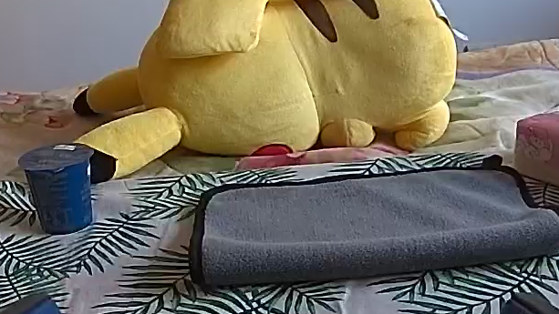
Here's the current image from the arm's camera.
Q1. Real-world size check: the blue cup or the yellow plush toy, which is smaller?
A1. The blue cup.

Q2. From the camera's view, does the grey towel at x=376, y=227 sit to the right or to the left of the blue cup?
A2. Right.

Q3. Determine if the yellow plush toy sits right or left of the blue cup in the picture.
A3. Right.

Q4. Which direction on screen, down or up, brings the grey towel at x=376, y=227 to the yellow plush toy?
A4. Up.

